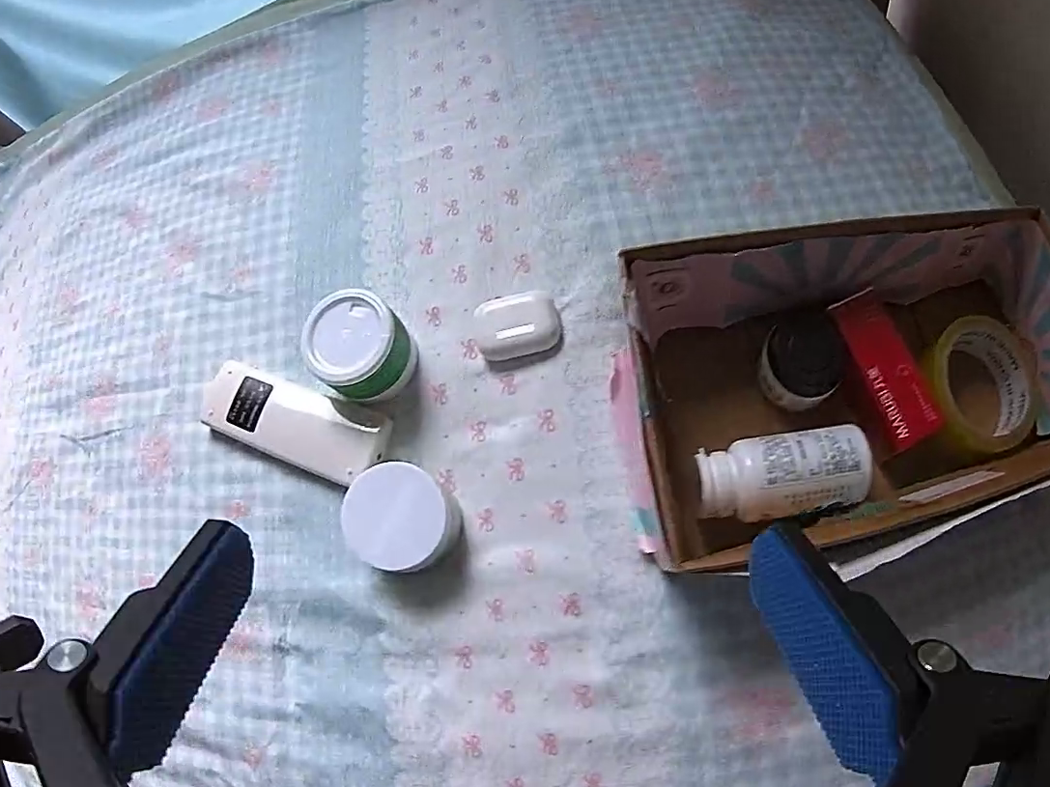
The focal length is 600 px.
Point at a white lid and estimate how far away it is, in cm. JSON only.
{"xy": [401, 520], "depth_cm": 34.4}
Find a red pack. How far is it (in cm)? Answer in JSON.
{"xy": [890, 394], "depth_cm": 30.6}
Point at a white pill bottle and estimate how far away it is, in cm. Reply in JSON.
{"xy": [787, 473], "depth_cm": 29.3}
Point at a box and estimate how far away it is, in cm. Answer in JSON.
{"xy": [701, 303], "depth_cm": 34.6}
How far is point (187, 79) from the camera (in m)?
0.610
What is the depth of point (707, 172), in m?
0.431
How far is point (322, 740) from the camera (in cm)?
31.6
